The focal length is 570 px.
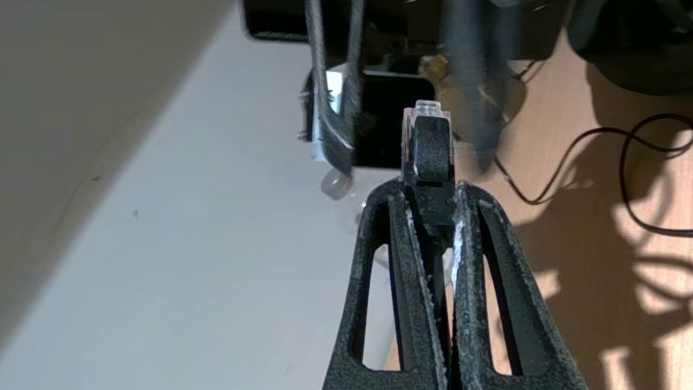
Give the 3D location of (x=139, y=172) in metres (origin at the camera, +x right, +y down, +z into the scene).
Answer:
(-0.189, -0.019, 0.542)

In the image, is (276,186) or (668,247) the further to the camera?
(276,186)

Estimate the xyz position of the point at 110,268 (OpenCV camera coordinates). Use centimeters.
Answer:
(-20.3, 6.5, 50.5)

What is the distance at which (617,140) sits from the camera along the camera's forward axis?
0.59 metres

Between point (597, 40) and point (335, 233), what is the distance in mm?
337

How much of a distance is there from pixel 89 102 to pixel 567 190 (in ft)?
1.56

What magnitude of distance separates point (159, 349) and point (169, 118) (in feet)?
0.72

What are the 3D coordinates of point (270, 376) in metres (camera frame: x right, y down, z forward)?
(-0.075, 0.182, 0.570)

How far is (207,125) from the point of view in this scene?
1.953 ft

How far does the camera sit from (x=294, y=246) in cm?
62.4

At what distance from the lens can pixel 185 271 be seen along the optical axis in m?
0.54

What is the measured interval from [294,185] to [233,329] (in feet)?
0.57

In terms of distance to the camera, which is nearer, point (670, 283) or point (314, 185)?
point (670, 283)

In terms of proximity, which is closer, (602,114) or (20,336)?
(20,336)

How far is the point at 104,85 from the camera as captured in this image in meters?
0.54

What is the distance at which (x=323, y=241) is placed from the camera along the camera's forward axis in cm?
64.8

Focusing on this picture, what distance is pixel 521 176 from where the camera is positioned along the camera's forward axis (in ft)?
2.21

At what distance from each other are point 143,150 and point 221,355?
20.6 cm

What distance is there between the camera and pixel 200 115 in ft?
1.95

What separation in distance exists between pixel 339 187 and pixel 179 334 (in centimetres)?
21.7

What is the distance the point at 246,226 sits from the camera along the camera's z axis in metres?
0.59
